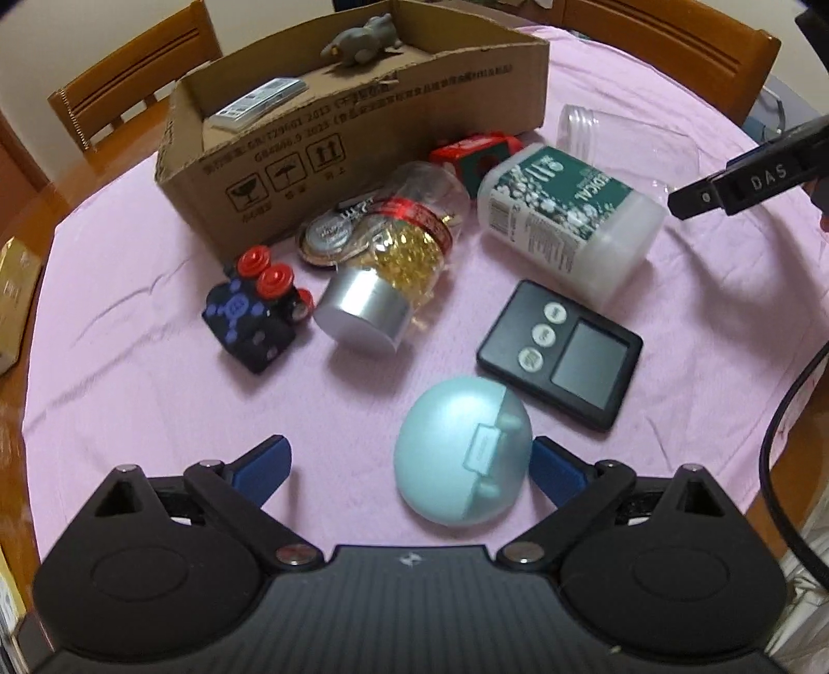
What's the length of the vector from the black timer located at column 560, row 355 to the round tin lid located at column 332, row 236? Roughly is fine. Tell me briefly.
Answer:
I'd say 132 millimeters.
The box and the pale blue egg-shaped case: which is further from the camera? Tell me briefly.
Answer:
The box, I'd say.
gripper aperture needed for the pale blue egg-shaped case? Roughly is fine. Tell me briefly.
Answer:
Somewhere near 51 millimeters.
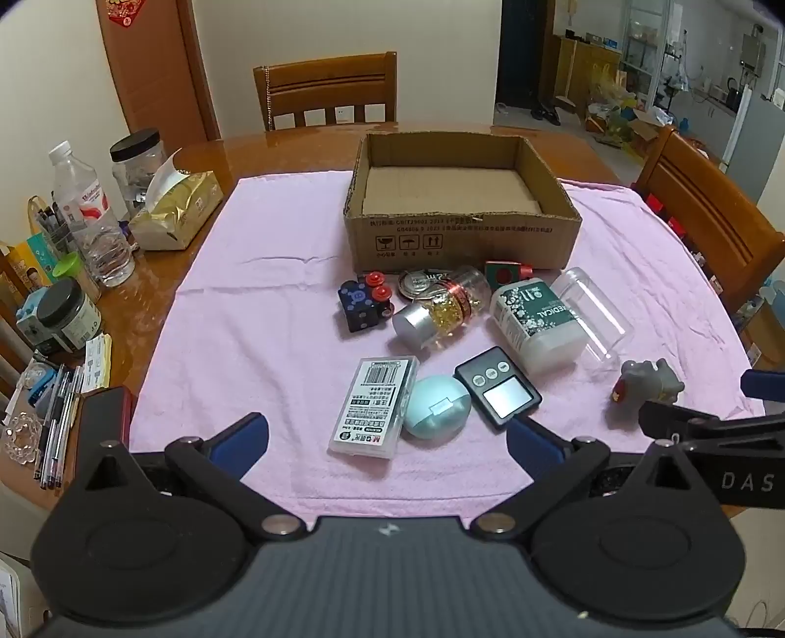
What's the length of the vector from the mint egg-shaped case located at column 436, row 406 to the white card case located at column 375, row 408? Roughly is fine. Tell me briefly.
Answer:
I'd say 47 millimeters.
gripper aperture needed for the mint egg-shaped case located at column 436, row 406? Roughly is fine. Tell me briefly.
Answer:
Somewhere near 49 millimeters.
